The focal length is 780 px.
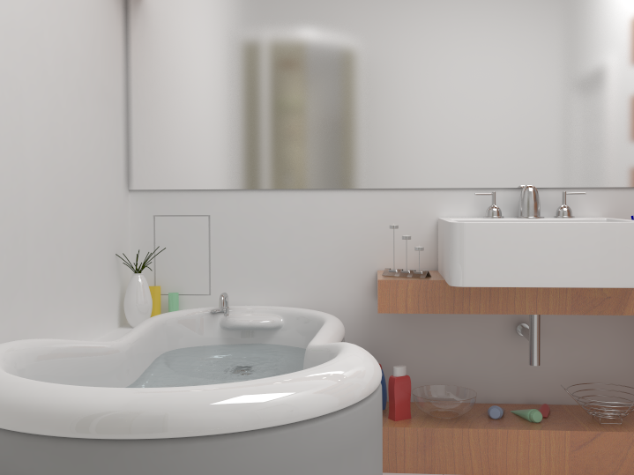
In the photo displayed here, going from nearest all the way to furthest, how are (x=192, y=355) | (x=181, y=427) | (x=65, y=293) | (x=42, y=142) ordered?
1. (x=181, y=427)
2. (x=42, y=142)
3. (x=65, y=293)
4. (x=192, y=355)

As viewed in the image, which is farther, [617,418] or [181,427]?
[617,418]

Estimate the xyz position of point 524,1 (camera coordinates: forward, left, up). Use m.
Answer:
(3.09, -0.82, 0.94)

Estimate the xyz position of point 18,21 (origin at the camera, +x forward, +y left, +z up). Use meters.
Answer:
(2.23, 0.86, 0.62)

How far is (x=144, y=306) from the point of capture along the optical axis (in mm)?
3096

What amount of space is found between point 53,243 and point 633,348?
2244mm

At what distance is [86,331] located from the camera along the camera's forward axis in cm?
279

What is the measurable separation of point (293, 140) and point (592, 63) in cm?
123

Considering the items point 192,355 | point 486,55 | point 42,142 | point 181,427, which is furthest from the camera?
point 486,55

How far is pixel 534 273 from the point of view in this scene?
103 inches

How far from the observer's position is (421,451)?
9.42ft

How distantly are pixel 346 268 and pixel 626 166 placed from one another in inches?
46.5

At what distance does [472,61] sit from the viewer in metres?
3.12

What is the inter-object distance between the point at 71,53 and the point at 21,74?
407mm

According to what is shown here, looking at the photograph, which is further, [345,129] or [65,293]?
[345,129]

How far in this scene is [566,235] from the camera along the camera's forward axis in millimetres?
2604

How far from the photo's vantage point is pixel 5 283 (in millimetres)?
2168

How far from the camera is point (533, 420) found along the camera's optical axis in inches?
115

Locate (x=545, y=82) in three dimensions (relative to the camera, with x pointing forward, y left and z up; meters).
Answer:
(3.11, -0.91, 0.62)

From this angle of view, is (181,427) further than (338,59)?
No

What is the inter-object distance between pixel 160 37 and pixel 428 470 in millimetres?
2005

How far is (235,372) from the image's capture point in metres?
2.60

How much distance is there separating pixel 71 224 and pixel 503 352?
1754 mm
